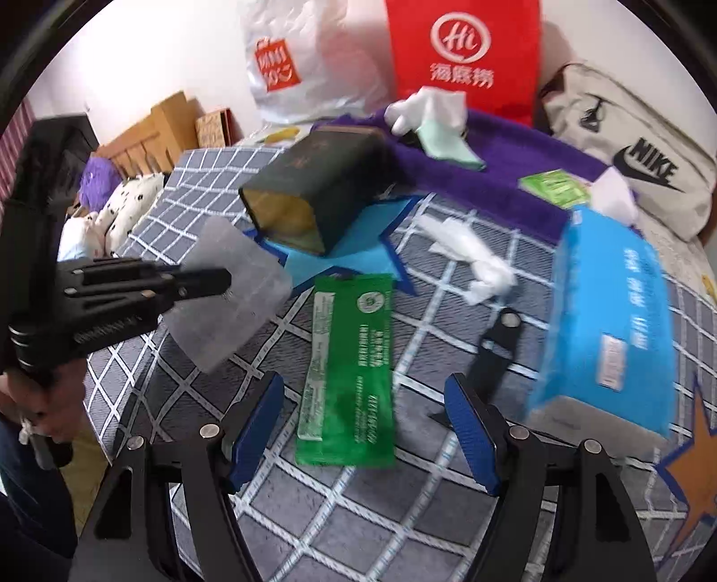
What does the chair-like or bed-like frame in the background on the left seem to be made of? It seems to be made of wood.
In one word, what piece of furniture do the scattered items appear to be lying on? Bed
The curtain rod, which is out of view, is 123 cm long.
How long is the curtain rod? 123 cm
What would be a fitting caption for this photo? A two-fingered gripper reaches towards a cluttered bed where a green packet lies among tissues, boxes and bags.
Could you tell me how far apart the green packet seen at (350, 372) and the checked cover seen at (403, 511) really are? 8.7 cm
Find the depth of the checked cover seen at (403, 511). 11.5 cm
